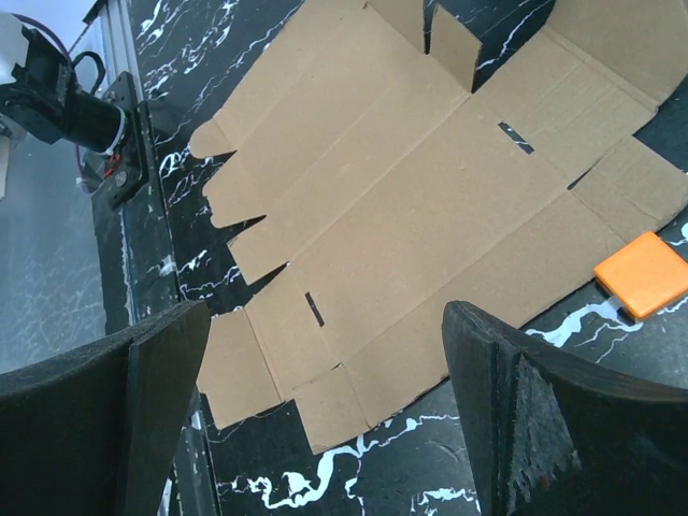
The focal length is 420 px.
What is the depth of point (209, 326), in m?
0.152
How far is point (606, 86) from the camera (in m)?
0.232
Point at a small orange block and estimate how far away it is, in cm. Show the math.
Position in the image: (646, 274)
Endpoints: (625, 246), (665, 304)
Size in the image = sqrt((665 - 625)**2 + (304 - 246)**2) = 70 px
Actual size ~ 2.9 cm
Distance = focal length * actual size / size in the image = 420 * 2.9 / 70 = 17.4 cm
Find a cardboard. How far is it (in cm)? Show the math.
Position in the image: (390, 177)
Endpoints: (216, 225), (660, 225)
Size in the image = 660 - 216 = 444 px
Actual size ~ 30.8 cm
Distance = focal length * actual size / size in the image = 420 * 30.8 / 444 = 29.1 cm
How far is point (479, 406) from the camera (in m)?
0.112
